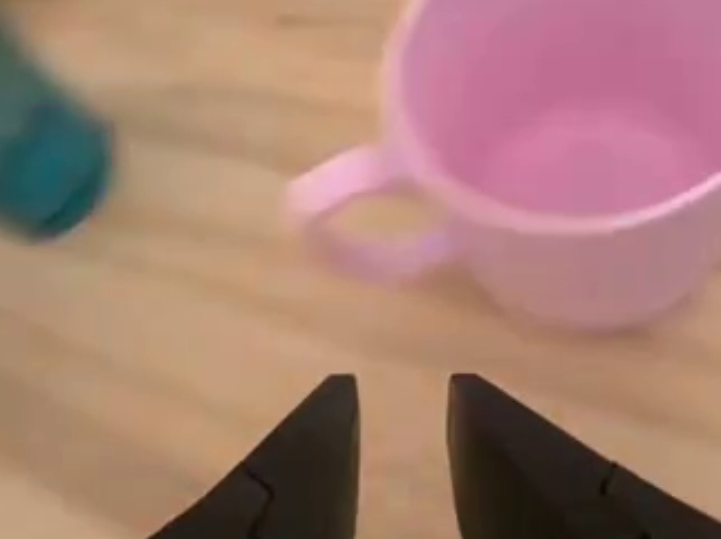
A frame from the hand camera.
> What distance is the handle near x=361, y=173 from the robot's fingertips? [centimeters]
Approximately 8.0 centimeters
